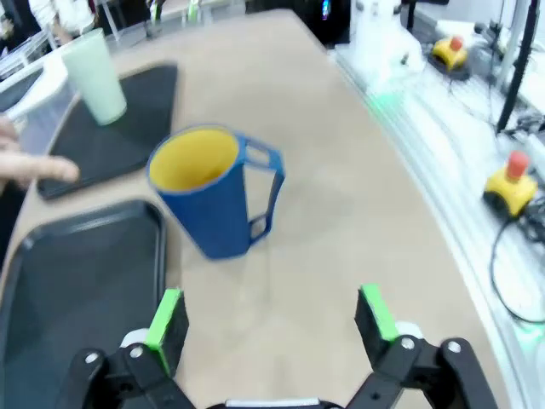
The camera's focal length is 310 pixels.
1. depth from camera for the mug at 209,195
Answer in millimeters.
216
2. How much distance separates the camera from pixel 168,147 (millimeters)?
252
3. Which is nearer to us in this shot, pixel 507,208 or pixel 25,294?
pixel 25,294
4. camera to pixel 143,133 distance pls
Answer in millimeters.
454
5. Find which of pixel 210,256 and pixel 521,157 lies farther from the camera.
pixel 521,157
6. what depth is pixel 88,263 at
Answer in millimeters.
318
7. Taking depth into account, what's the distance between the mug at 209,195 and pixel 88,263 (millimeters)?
214
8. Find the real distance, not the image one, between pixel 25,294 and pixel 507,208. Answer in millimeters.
741
